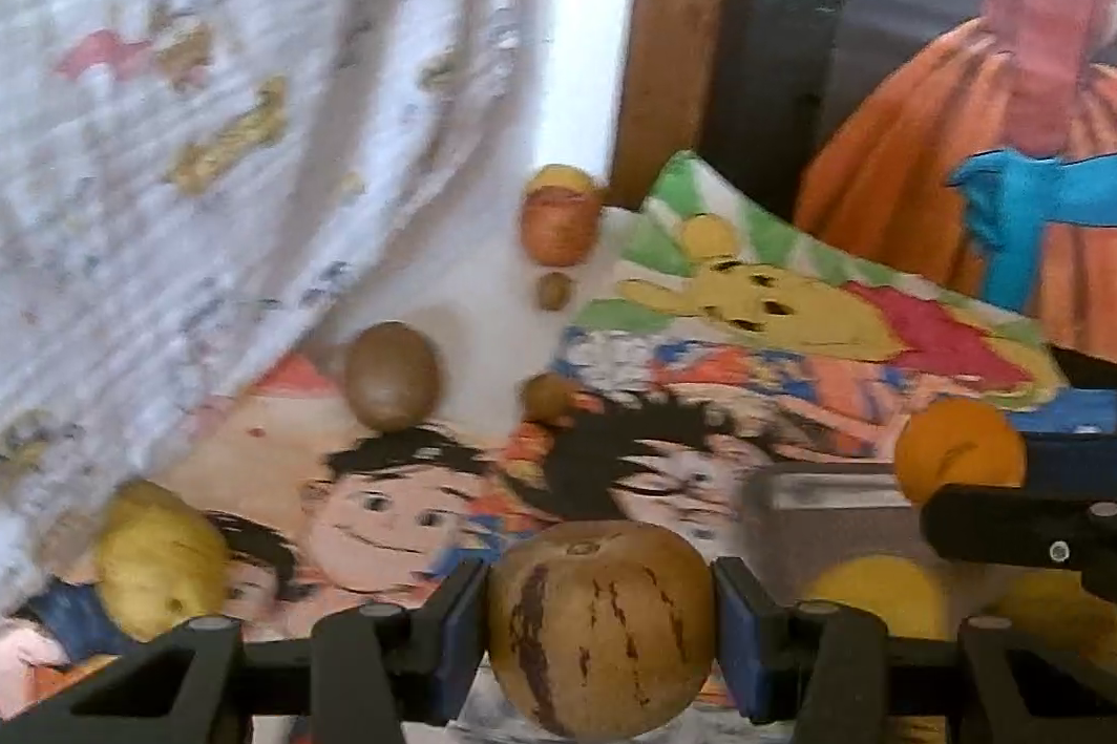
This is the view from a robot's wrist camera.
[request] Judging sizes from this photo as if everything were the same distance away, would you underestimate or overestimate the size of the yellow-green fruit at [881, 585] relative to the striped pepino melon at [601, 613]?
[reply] underestimate
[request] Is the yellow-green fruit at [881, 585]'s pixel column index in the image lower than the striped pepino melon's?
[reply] no
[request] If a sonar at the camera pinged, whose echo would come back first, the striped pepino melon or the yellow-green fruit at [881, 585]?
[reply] the striped pepino melon
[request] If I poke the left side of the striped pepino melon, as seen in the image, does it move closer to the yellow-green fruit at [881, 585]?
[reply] yes
